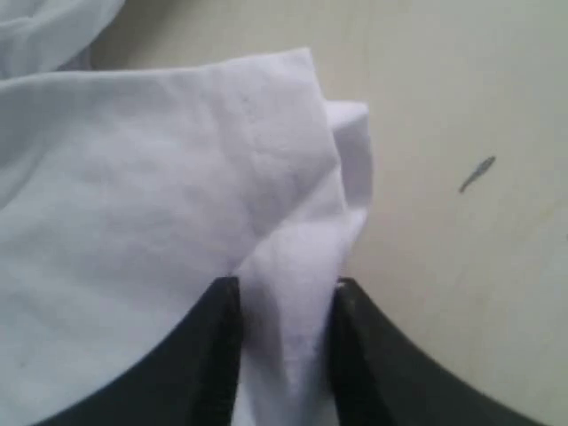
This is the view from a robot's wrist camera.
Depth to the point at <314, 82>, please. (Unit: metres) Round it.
It's 0.13m away.
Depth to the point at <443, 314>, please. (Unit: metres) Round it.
It's 0.13m away.
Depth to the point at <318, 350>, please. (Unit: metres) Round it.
It's 0.12m away.
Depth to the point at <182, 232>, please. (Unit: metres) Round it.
It's 0.14m away.
